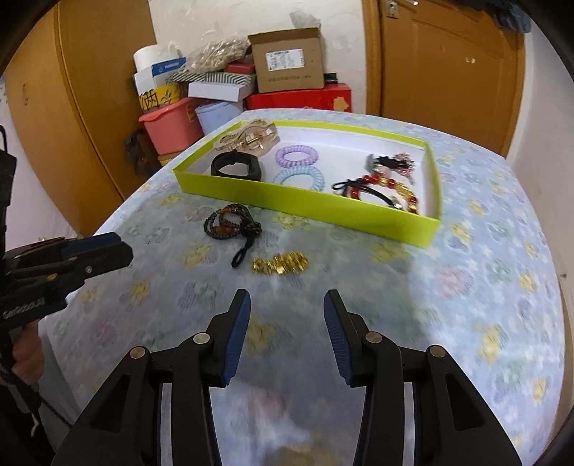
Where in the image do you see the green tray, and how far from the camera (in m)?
(305, 204), 0.179 m

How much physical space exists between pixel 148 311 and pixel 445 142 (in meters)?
0.466

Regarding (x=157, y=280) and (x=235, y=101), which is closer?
(x=157, y=280)

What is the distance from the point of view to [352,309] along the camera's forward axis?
0.134 meters

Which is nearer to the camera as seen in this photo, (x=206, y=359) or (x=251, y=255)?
(x=206, y=359)

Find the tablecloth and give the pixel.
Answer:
(466, 286)

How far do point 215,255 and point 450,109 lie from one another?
1.129 meters

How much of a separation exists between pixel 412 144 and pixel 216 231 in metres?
0.246

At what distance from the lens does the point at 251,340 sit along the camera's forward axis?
0.420 ft

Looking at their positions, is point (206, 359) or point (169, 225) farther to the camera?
point (169, 225)

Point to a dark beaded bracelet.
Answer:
[229,223]

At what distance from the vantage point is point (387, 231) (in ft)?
0.526

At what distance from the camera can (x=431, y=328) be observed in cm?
11.4

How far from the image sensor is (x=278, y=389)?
106mm

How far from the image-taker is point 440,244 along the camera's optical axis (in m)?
0.155

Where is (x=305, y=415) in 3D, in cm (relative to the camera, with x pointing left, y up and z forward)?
(-1.1, -9.7, 9.4)

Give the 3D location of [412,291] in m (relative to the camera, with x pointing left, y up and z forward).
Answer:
(-0.089, -0.036, 0.134)

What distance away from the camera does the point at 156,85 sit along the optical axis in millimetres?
582

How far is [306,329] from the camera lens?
0.129 meters

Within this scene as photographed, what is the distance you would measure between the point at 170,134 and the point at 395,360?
37.21 inches
